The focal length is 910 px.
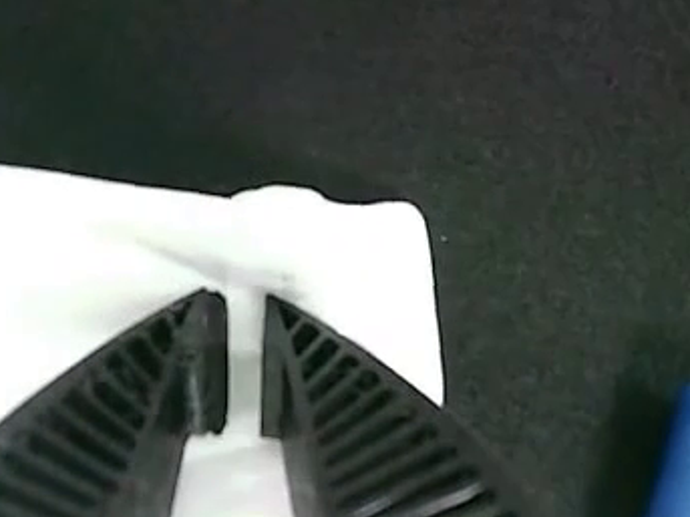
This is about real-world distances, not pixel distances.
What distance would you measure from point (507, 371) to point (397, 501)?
0.208ft

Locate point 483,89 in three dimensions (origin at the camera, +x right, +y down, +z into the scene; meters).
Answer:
(0.024, -0.029, 0.157)

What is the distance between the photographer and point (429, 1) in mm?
156

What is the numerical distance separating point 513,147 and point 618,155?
0.019m

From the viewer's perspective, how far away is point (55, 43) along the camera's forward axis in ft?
0.458

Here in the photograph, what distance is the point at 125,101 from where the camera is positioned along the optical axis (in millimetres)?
142

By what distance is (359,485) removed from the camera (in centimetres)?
9.8

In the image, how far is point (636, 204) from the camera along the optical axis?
0.163 metres

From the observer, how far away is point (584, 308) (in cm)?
15.9

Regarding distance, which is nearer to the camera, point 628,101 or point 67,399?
point 67,399

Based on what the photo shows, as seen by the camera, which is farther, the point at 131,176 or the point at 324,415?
the point at 131,176

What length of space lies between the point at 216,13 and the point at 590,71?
0.066 meters

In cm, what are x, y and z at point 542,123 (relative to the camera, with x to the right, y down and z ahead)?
(3.4, -2.3, 16.0)

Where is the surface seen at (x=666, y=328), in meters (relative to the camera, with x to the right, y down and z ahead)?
(0.054, 0.011, 0.162)

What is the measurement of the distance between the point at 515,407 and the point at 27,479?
86 mm

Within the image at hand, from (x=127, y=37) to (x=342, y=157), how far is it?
0.040 metres

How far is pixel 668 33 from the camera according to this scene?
167 millimetres

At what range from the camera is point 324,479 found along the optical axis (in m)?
0.099

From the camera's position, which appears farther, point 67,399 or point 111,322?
point 111,322

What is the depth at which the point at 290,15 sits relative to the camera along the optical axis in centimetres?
15.0

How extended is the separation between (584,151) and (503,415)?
0.047 meters
